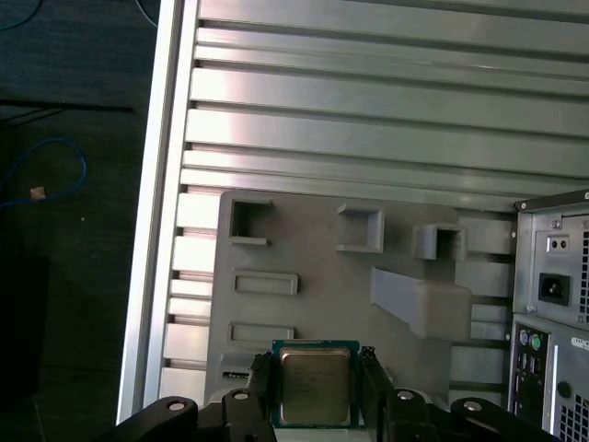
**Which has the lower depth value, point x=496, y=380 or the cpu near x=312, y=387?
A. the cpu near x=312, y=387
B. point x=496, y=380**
A

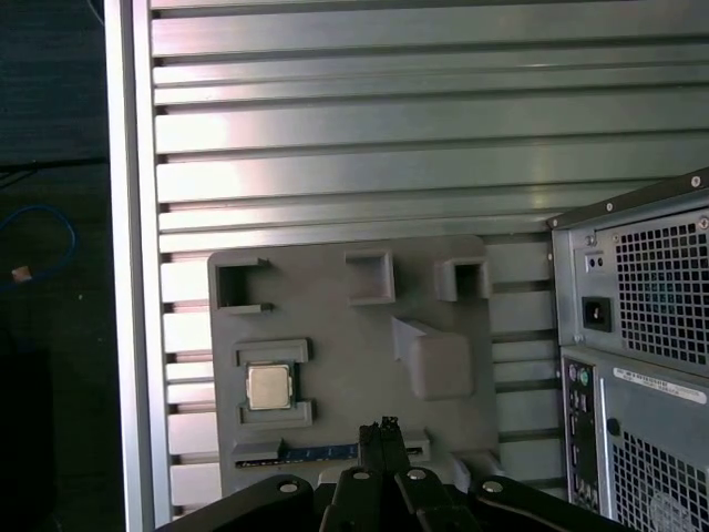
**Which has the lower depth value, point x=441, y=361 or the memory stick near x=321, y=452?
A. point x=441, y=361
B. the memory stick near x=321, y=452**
A

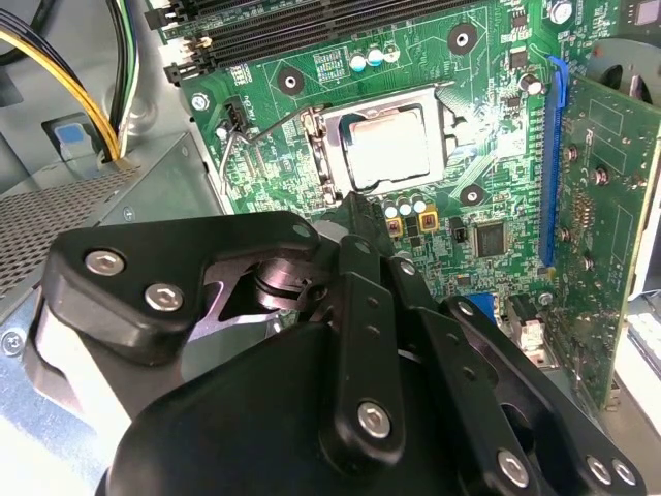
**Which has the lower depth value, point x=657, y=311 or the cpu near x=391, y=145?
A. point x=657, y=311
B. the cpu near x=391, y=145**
B

